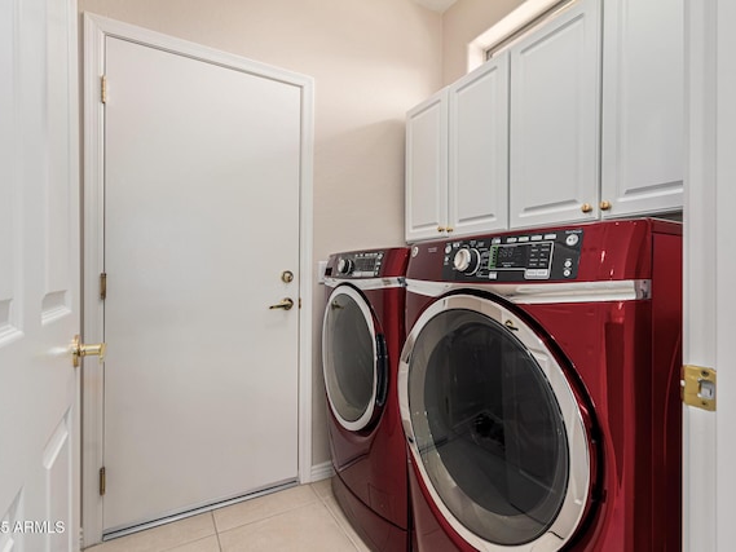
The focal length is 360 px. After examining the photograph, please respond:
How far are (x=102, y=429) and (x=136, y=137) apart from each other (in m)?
1.25

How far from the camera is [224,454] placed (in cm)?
179

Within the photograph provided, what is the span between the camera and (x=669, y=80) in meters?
1.03

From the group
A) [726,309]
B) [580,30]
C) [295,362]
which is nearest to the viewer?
[726,309]

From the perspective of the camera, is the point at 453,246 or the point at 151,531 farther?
the point at 151,531

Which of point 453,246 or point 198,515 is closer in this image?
point 453,246

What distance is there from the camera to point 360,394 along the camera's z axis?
1.51m

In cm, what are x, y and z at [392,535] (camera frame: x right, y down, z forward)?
(9, 96, 132)

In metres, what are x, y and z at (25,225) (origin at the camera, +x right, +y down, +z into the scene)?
(-0.45, -0.07, 0.50)

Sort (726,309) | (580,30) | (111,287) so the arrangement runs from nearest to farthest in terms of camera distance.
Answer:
1. (726,309)
2. (580,30)
3. (111,287)

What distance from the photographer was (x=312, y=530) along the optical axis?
159 centimetres

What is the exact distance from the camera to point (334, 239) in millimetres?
2054

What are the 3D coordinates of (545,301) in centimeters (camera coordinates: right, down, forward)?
(37, 5, 74)

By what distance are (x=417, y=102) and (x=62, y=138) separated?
2.04m

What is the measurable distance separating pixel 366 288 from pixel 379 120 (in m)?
1.23

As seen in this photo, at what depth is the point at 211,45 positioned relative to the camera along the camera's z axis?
176cm

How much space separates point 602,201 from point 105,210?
1946 mm

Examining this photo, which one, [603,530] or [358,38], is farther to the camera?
[358,38]

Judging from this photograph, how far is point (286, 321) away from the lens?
1.92 meters

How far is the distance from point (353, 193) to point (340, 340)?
0.89 m

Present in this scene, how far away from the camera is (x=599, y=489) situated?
2.16 feet

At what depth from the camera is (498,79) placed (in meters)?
1.56

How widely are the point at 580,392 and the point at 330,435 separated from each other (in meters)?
1.36
